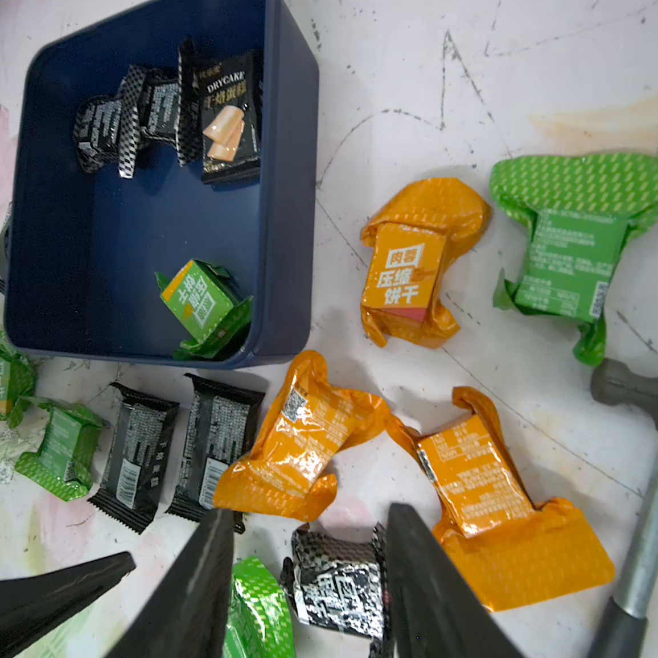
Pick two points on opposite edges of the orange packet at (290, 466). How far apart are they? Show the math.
Physical size ≈ 7.8 cm
Edges: (258, 512), (346, 389)
Size in the image = √((346 − 258)² + (512 − 389)²) = 151 px
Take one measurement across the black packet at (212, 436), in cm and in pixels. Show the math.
Physical size ≈ 8.1 cm
Edges: (194, 520), (225, 383)
Size in the image = √((225 − 194)² + (520 − 383)²) = 140 px
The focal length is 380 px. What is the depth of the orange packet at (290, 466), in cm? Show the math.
Depth = focal length × physical size / size in the image = 380 × 7.8 / 151 = 19.6 cm
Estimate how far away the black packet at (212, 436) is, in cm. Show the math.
Depth = focal length × physical size / size in the image = 380 × 8.1 / 140 = 22.0 cm
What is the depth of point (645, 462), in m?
0.16
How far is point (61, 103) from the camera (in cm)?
26.8
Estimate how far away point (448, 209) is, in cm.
18.4
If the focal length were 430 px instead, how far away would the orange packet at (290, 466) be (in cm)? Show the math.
Depth = focal length × physical size / size in the image = 430 × 7.8 / 151 = 22.2 cm
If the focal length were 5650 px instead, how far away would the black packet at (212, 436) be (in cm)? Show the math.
Depth = focal length × physical size / size in the image = 5650 × 8.1 / 140 = 326.9 cm
